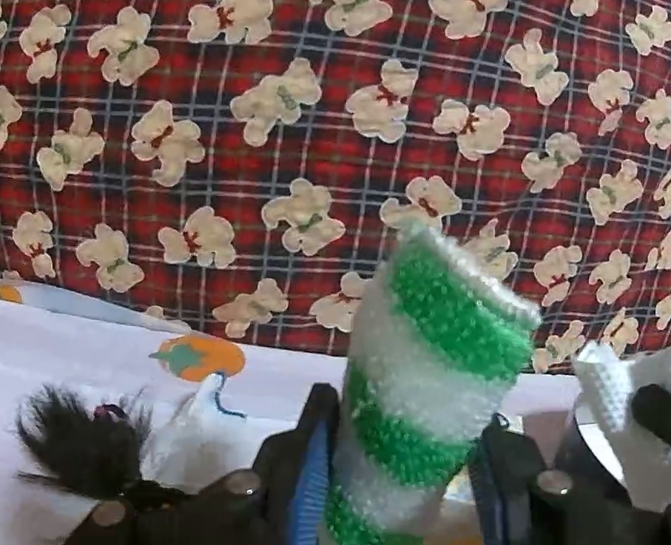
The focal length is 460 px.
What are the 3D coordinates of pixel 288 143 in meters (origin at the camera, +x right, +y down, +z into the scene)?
(-0.044, -0.115, 0.393)

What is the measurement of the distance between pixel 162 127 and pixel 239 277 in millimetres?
161

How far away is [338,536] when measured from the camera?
98 millimetres

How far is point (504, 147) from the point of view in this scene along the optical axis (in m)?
0.409

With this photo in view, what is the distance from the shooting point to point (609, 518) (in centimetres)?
5.9

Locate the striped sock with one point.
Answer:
(412, 414)

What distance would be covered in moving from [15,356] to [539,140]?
1.800 feet

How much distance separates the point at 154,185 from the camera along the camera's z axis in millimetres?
392

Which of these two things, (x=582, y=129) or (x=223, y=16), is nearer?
(x=223, y=16)

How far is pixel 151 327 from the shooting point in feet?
1.482

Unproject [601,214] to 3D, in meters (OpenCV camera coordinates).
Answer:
(0.301, -0.070, 0.451)

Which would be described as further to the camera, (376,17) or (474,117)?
(474,117)

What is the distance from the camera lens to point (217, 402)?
345 millimetres

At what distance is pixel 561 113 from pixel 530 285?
7.77 inches

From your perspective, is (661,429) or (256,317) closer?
(661,429)

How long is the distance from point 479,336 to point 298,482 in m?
0.043

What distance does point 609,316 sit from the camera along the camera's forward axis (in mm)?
516

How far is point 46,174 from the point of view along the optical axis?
0.376 meters
